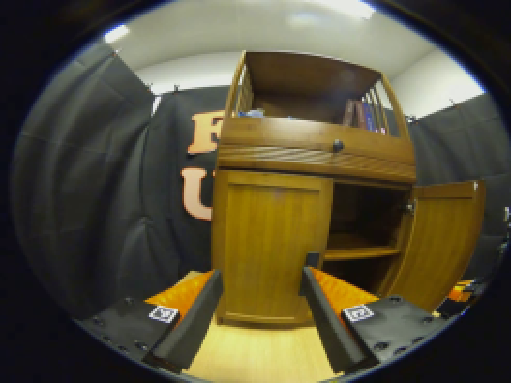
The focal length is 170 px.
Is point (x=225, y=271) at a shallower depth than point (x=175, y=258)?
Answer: Yes
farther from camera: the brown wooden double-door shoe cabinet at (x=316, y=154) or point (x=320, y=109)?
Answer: Point (x=320, y=109)
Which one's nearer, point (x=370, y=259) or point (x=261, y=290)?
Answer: Point (x=261, y=290)
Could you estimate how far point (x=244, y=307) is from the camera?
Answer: 15.7 inches
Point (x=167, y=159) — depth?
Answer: 37.0 inches
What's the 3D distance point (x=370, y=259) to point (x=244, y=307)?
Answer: 20.6 inches
